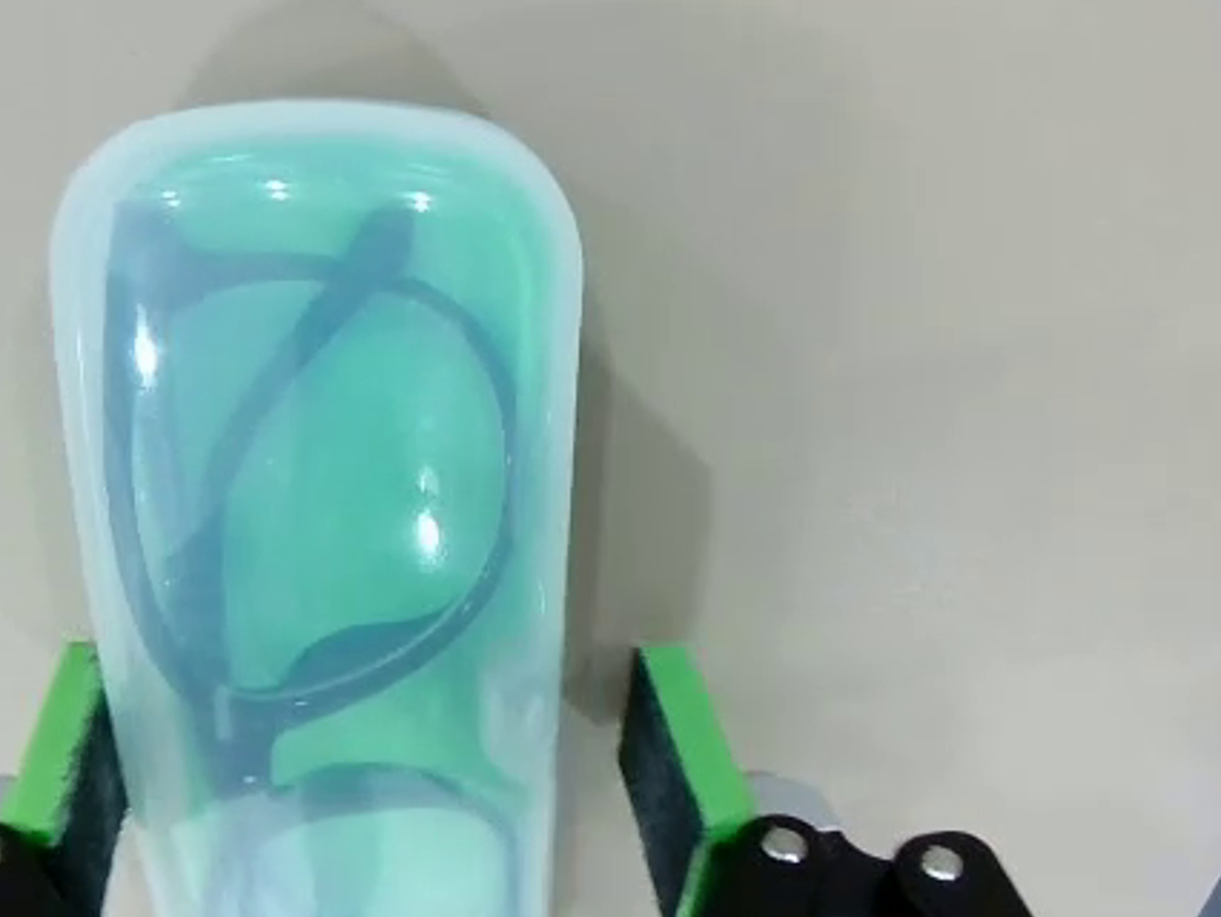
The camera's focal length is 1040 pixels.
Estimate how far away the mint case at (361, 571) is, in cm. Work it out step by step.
Actual span ~ 6.1 cm
Edges: (87, 580), (566, 566)
Span in the image = sqrt((566 - 87)**2 + (580 - 566)**2) = 479 px
Depth = focal length * actual span / span in the image = 1040 * 6.1 / 479 = 13.2 cm
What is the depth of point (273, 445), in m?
0.12
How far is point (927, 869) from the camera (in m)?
0.09
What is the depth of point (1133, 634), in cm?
15.2
